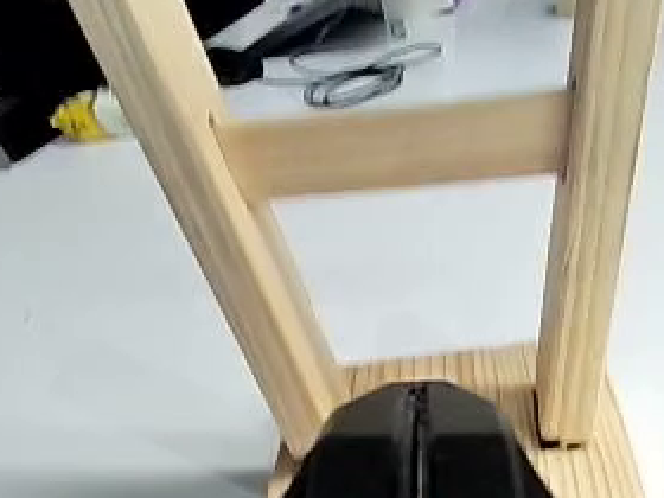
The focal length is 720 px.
depth at the spot at pixel x=323, y=354	275 mm
lens-to-spot at pixel x=548, y=5 distance	887 mm
distance from camera to the spot at pixel x=285, y=81	835 mm
viewer distance to the spot at pixel x=629, y=43	187 mm
the spot at pixel x=610, y=489 camera range	241 mm
the spot at pixel x=368, y=115 depth	219 mm
viewer distance to the spot at pixel x=131, y=39	200 mm
